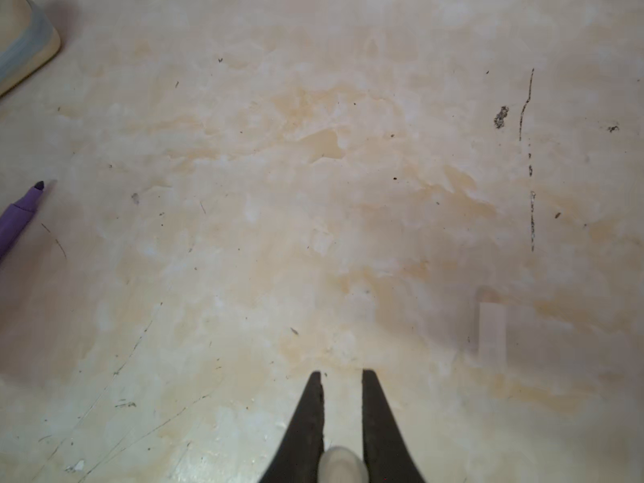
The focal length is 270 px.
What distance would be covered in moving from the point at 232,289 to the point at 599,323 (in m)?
0.251

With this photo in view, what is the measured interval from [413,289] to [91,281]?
0.257 m

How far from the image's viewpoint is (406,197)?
20.4 cm

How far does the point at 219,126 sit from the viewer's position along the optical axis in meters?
0.255

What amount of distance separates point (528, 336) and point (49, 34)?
1.667 ft

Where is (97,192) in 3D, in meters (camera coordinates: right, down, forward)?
(-0.201, -0.042, 0.261)

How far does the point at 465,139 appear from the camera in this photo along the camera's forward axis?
0.675ft

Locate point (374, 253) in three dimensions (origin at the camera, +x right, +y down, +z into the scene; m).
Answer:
(0.040, 0.008, 0.198)

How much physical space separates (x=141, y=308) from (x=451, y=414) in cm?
23.4

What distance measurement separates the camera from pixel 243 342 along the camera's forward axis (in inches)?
7.93

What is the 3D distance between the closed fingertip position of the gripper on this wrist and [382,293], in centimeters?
10.2

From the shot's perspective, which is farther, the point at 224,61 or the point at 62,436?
the point at 224,61

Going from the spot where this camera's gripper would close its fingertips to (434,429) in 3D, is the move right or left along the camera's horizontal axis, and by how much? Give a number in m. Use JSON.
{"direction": "right", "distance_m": 0.062}

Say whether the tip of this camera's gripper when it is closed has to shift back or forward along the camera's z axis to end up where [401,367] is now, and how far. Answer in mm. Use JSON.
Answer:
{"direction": "forward", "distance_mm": 81}

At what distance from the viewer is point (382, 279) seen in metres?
0.192

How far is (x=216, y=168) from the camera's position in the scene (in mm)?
244

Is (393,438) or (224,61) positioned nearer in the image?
(393,438)

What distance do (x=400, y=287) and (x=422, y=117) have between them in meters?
0.133

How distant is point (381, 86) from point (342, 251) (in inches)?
5.60

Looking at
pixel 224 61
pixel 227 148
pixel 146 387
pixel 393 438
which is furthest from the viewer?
pixel 224 61

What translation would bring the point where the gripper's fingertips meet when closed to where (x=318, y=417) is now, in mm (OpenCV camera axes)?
(-9, -5, -22)

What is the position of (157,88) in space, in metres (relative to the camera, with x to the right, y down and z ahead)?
(-0.161, -0.142, 0.281)

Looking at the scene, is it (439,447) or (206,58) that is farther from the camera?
(206,58)

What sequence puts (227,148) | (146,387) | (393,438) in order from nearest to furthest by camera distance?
1. (393,438)
2. (146,387)
3. (227,148)

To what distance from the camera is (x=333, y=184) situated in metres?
0.218

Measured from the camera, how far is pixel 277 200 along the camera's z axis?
224 millimetres

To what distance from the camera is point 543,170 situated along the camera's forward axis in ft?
0.617
